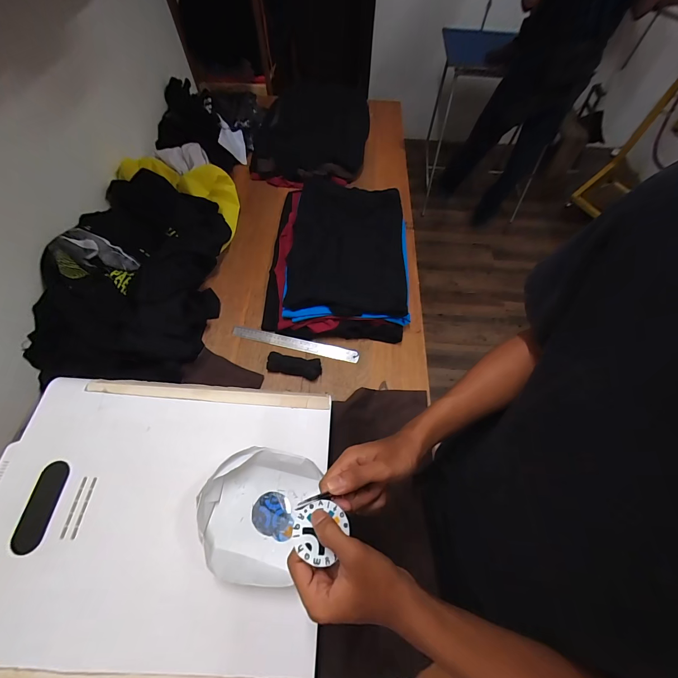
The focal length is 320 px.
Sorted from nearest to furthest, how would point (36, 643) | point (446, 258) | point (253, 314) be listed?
point (36, 643)
point (253, 314)
point (446, 258)

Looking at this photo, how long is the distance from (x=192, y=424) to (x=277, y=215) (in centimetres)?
73.0

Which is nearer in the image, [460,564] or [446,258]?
[460,564]

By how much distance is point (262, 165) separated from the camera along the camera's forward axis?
1082mm

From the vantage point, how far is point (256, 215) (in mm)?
1047

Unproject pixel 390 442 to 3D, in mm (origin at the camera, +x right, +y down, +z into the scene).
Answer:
(62, 125, 381)

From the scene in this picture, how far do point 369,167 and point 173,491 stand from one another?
112.7 cm

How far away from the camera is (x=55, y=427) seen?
20.67 inches

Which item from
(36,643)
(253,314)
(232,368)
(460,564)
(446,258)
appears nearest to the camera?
(36,643)

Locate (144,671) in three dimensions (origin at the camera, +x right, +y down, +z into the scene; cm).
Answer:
(-24.1, 41.3, 39.3)

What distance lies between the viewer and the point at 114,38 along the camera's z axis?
3.589 feet

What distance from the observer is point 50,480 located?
19.24 inches

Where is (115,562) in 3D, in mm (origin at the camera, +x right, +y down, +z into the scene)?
(-311, 311, 442)

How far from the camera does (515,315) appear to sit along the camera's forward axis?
1805mm

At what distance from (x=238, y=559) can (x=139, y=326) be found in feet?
1.703

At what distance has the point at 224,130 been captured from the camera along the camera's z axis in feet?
3.527

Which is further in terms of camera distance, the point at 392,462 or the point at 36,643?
the point at 36,643

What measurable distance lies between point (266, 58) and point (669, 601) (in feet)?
6.056

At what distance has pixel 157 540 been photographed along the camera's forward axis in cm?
45.6

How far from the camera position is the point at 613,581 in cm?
52.9

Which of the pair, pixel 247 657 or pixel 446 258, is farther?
pixel 446 258

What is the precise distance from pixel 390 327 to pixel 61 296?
76.5 centimetres

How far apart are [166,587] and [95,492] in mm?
181
